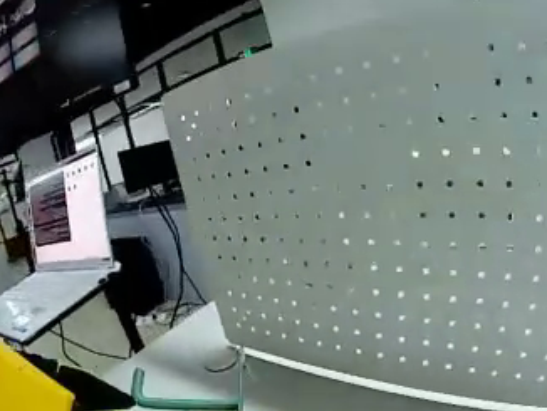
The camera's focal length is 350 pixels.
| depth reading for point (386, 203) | 30.0 centimetres |
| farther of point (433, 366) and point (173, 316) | point (173, 316) |
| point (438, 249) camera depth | 28.1 centimetres |
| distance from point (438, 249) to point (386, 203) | 6.0 centimetres |
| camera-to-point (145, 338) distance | 209.9 centimetres |
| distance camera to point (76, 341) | 216.2 centimetres |
